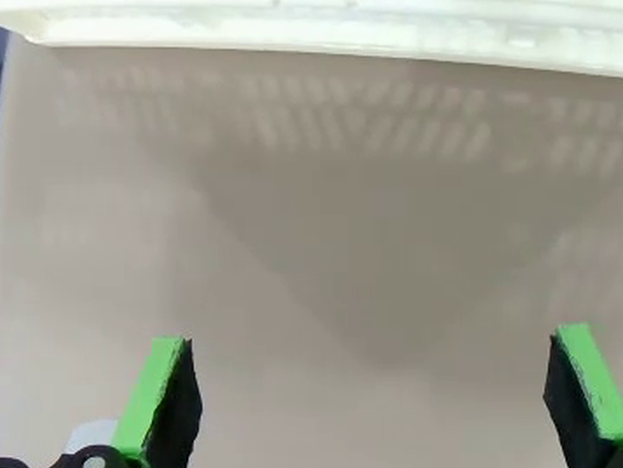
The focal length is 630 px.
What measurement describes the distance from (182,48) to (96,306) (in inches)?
5.68

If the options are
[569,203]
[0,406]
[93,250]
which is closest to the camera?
[569,203]

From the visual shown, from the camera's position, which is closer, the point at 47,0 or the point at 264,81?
the point at 47,0

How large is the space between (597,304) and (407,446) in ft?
0.368

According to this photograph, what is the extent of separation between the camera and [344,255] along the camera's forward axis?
0.296 m

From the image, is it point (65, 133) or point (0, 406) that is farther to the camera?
point (0, 406)

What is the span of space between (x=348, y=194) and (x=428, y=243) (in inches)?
1.71

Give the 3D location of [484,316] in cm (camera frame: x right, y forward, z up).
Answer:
(7.8, 28.1, -3.9)

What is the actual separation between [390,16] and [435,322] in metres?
0.141

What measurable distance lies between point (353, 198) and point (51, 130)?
17.5 centimetres

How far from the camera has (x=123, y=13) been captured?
10.33 inches

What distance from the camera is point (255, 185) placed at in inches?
11.98

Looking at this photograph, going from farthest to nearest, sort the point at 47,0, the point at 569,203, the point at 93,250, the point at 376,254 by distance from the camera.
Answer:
1. the point at 93,250
2. the point at 376,254
3. the point at 569,203
4. the point at 47,0

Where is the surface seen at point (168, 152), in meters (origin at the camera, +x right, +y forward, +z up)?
(-0.073, 0.315, 0.040)

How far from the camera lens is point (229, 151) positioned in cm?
30.7

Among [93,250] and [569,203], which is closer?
[569,203]

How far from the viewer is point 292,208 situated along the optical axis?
0.300 m

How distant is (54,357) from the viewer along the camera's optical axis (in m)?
0.340

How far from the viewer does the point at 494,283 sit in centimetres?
27.9

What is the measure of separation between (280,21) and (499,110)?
0.349 feet

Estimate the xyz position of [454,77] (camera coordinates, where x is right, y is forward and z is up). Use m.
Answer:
(0.065, 0.278, 0.071)

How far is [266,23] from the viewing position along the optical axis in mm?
262

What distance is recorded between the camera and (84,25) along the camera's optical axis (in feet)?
0.969
